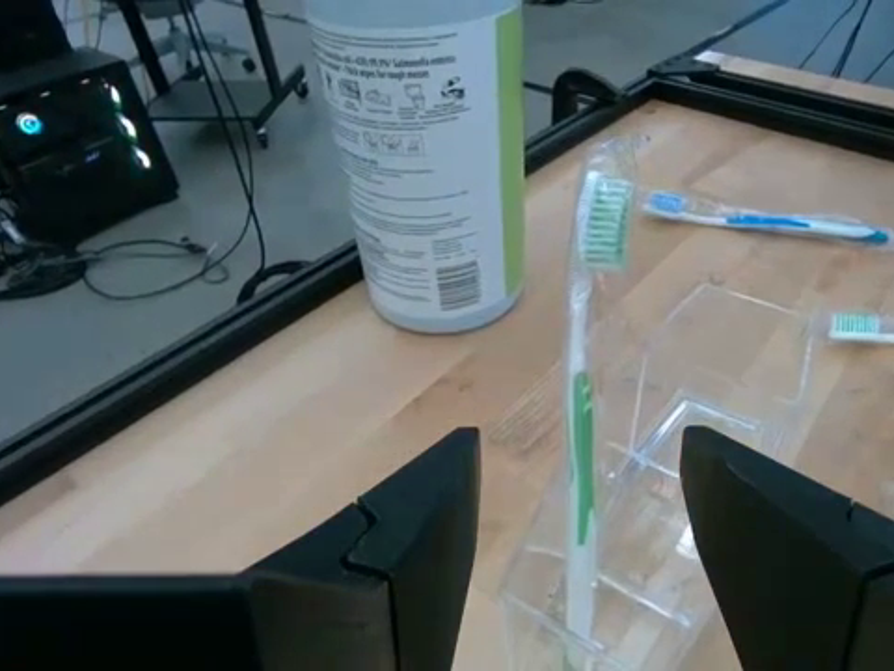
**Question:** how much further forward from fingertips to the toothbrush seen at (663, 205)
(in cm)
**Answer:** 38.3 centimetres

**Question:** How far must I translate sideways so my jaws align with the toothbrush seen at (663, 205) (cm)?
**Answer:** Right by 9.9 centimetres

